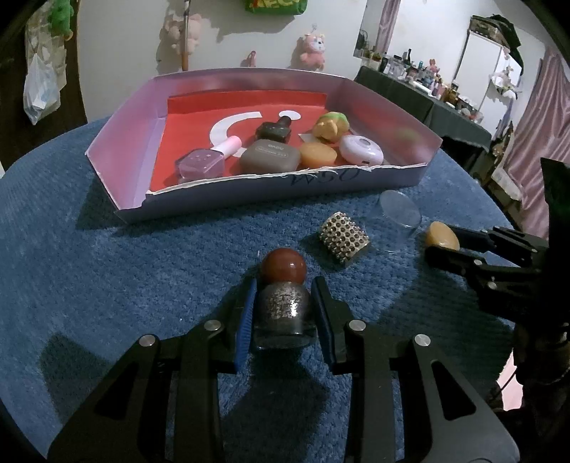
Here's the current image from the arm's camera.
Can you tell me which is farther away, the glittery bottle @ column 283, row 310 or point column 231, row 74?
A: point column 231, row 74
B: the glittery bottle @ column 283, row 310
A
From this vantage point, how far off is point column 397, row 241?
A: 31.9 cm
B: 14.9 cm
B
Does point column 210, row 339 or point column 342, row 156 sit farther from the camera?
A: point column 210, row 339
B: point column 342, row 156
B
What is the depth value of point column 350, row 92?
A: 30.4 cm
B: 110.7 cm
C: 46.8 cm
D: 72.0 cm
A
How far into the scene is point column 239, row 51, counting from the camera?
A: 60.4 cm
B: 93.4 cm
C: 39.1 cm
B
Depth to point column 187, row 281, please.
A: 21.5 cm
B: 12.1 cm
B
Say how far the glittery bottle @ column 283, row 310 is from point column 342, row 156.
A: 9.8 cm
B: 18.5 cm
B
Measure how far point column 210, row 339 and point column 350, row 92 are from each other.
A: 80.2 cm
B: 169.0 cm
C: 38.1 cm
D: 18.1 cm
C
